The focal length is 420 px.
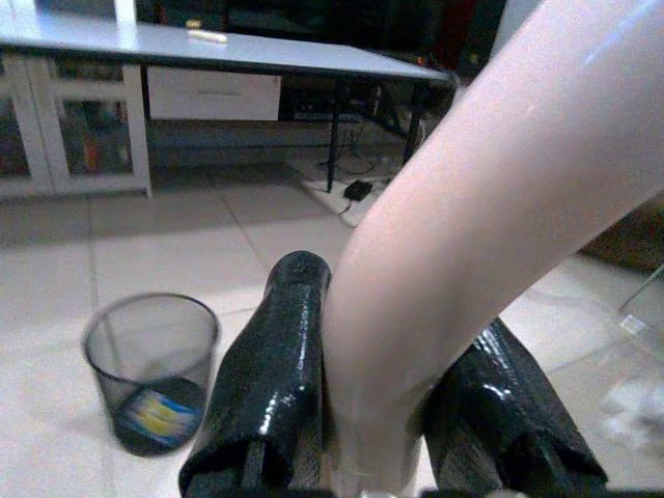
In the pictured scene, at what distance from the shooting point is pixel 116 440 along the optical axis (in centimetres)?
80.8

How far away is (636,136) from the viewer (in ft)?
0.224

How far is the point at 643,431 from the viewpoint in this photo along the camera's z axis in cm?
97.8

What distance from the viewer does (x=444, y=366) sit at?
0.203ft

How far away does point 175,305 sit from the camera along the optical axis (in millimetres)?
820

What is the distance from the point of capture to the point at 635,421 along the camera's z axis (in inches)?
39.15

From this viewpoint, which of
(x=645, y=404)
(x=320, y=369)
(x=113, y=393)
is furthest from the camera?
(x=645, y=404)

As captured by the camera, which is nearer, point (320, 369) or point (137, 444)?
point (320, 369)

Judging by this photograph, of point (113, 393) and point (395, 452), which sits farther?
point (113, 393)

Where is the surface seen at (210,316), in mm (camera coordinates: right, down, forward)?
(-231, 139, 799)

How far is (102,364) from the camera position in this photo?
760 millimetres

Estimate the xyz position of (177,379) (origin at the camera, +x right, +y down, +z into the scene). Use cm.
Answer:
(-26.0, 23.0, 71.0)

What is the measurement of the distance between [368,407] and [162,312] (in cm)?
84.2

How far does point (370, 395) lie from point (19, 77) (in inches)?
63.82

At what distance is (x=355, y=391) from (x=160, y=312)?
0.843 m

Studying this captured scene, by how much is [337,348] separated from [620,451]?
116.1 cm

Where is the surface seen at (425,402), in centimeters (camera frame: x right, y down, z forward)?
(1.5, 2.5, 6.6)

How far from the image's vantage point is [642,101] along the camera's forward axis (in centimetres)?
6.5

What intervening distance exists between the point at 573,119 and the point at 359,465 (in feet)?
0.228

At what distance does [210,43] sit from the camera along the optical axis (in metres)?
1.182

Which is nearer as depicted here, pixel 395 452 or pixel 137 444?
pixel 395 452

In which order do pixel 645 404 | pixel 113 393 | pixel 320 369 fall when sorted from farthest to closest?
pixel 645 404, pixel 113 393, pixel 320 369

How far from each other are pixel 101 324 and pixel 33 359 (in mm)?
311
